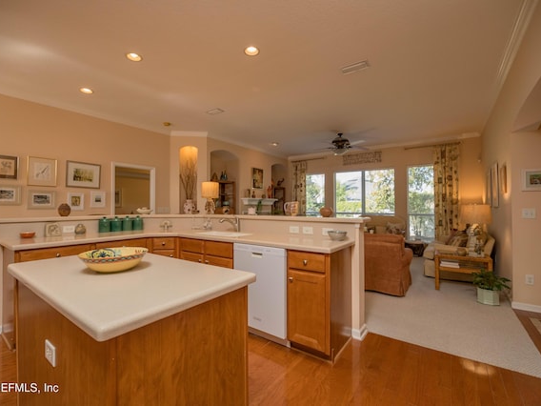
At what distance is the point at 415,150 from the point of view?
22.3ft

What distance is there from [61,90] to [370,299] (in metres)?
5.18

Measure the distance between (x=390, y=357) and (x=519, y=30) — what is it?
3194 millimetres

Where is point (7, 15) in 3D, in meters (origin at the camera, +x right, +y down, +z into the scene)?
(-2.30, -1.64, 2.15)

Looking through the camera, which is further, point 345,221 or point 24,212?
point 24,212

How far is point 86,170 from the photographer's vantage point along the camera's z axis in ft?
14.0

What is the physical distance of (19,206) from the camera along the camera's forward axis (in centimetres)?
363

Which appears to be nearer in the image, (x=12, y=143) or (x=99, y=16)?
(x=99, y=16)

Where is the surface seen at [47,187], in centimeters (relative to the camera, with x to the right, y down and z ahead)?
(-349, -25, 388)

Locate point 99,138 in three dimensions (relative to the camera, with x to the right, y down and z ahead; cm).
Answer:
(-303, -114, 443)

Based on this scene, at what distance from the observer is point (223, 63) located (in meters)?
2.95

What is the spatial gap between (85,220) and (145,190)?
6.65 m

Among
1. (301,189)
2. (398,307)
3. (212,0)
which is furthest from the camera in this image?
(301,189)

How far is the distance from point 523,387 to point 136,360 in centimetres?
254

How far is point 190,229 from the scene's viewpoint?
148 inches

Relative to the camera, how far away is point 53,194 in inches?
155

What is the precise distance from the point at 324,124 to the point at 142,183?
23.0 ft

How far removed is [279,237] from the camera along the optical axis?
2709mm

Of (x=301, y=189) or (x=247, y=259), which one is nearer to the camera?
(x=247, y=259)

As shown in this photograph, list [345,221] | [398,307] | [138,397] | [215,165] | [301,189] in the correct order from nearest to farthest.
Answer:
[138,397], [345,221], [398,307], [215,165], [301,189]

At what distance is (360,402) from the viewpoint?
1.70 metres

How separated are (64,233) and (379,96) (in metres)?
4.56

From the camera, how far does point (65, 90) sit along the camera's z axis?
354cm
